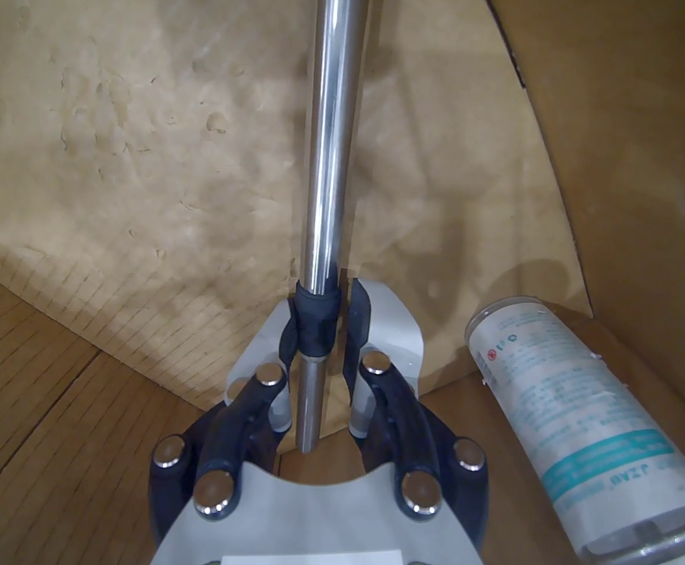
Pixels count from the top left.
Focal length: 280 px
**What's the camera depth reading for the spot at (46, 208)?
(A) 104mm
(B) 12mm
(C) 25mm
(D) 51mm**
(A) 104mm

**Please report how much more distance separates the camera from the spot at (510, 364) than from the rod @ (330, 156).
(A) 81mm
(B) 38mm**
(B) 38mm

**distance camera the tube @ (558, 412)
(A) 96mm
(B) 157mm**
(A) 96mm

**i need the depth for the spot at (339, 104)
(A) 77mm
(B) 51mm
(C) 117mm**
(A) 77mm

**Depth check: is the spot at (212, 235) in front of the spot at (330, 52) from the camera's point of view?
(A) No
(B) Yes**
(A) No

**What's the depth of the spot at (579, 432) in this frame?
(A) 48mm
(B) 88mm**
(B) 88mm

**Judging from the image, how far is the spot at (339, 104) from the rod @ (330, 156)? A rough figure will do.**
14mm

